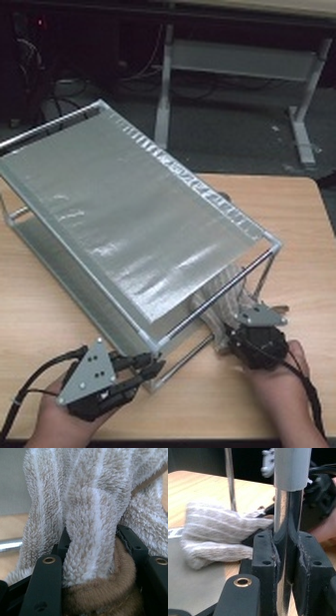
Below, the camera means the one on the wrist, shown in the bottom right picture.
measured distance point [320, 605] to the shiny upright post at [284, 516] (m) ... 0.04
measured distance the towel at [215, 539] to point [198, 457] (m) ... 1.29
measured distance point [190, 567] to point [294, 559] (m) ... 0.23
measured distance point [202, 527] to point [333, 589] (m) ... 0.23
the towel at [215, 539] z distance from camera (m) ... 0.28
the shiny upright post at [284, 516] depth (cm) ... 8
